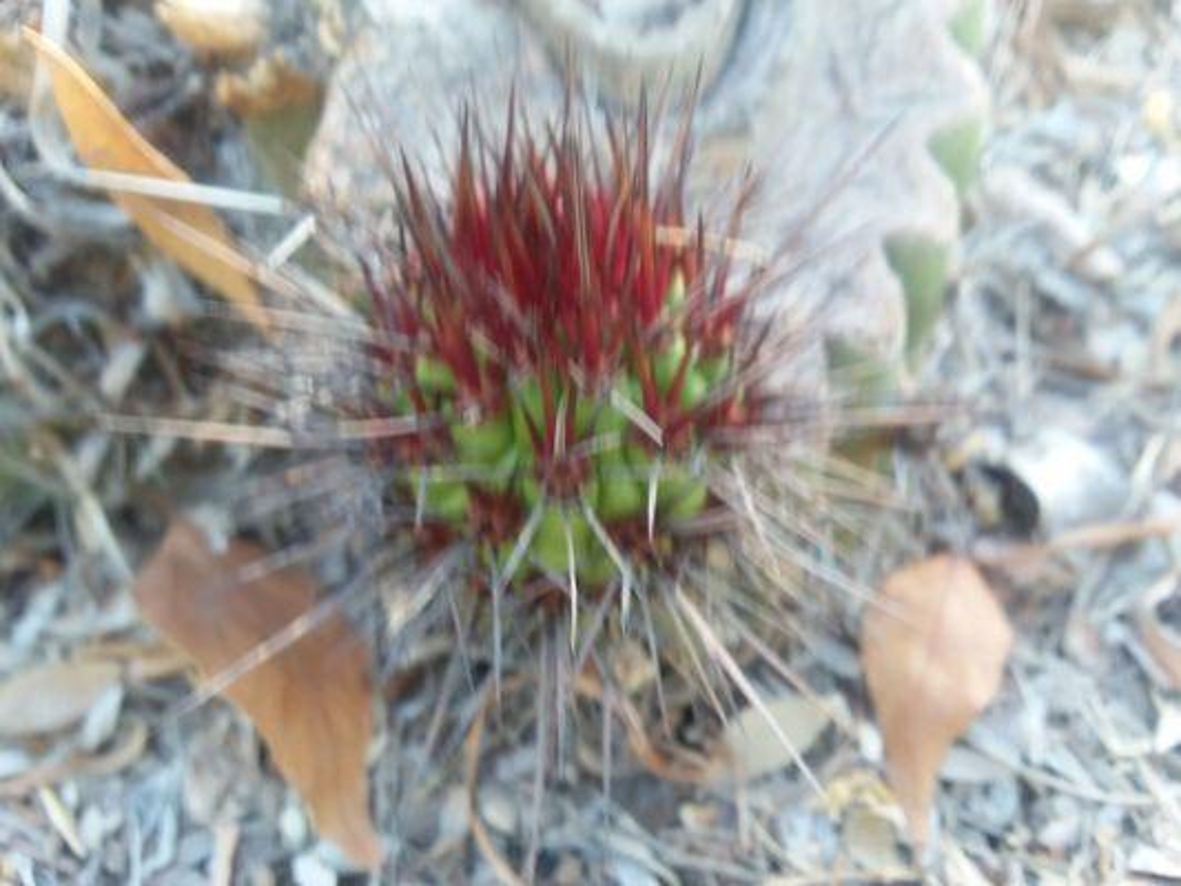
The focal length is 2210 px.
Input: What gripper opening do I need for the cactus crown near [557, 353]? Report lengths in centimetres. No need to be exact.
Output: Looks like 7 centimetres.
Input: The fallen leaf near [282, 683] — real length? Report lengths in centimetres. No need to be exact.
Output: Maybe 6 centimetres.
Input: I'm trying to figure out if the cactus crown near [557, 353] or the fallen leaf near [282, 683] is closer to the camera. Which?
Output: The cactus crown is closer.
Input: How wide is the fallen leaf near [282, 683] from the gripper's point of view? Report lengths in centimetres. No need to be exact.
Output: I'd put it at 2 centimetres.
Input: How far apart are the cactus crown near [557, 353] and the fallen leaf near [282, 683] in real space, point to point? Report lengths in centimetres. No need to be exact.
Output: The distance is about 9 centimetres.
